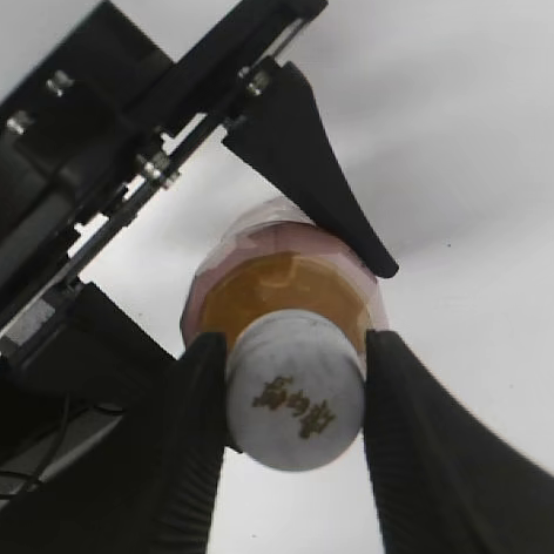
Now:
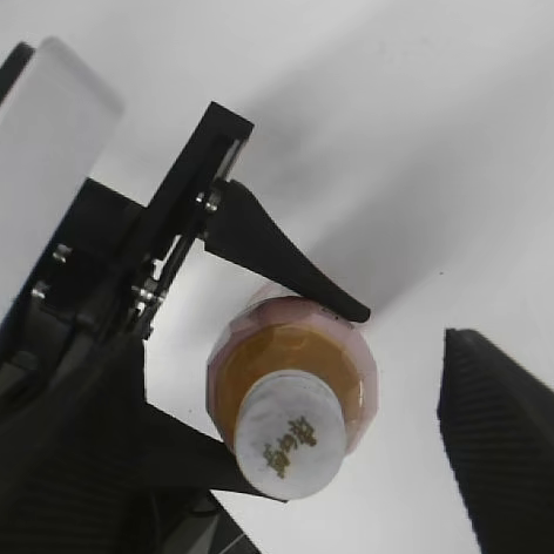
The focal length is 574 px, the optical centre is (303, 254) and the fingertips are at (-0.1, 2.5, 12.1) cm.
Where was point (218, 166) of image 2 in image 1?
[271, 42]
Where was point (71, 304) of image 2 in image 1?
[55, 153]
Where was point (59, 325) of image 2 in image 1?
[32, 175]
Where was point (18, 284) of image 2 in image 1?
out of view
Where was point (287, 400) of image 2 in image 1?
[307, 348]
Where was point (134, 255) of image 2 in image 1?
[150, 117]
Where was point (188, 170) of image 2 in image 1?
[234, 35]
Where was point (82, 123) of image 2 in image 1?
out of view
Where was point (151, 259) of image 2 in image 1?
[161, 133]
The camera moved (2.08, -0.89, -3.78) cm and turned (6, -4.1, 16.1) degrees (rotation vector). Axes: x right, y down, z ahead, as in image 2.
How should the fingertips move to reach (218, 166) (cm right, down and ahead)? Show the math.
Match in image 1: (271, 42)
Lens distortion: small
Corrected for the turn = (271, 42) rotated by (-6, 4.1, -16.1) degrees = (265, 119)
Disparity in x = 265 - 218 = 47 px
Pixels from centre = 265 - 303 = -38 px
Depth = (focal length × move right - pixels from centre × move ahead) / disparity = (574 × 2.08 - (-38) × (-3.78)) / 47 = (1193.92 - 143.64) / 47 = 1050.28 / 47 = 22.3 cm
Right of the camera = (x - centre x) × depth / focal length = (218 - 303) × 22.3 / 574 = -3.3 cm
Down from the camera = (y - centre y) × depth / focal length = (166 - 254) × 22.3 / 574 = -3.4 cm
Offset = (right, down, depth) - fingertips = (-3.3, -3.4, 22.3) - (-0.1, 2.5, 12.1) = (-3.2, -5.9, 10.2) cm
Is that point where the fingertips would close? no
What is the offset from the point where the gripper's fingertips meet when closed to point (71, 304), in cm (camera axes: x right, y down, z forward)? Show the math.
Match in image 1: (55, 153)
Lens distortion: small
Corrected for the turn = (55, 153) rotated by (-6, 4.1, -16.1) degrees = (94, 280)
Disparity in y = 280 - 304 = -24 px
Pixels from centre = 280 - 254 = 26 px
Depth = (focal length × move down - pixels from centre × move ahead) / disparity = (574 × (-0.89) - 26 × (-3.78)) / (-24) = (-510.86 - (-98.28)) / (-24) = -412.58 / (-24) = 17.2 cm
Right of the camera = (x - centre x) × depth / focal length = (71 - 303) × 17.2 / 574 = -7.0 cm
Down from the camera = (y - centre y) × depth / focal length = (304 - 254) × 17.2 / 574 = 1.5 cm
Offset = (right, down, depth) - fingertips = (-7.0, 1.5, 17.2) - (-0.1, 2.5, 12.1) = (-6.9, -1.0, 5.1) cm
Is that point where the fingertips would close? no
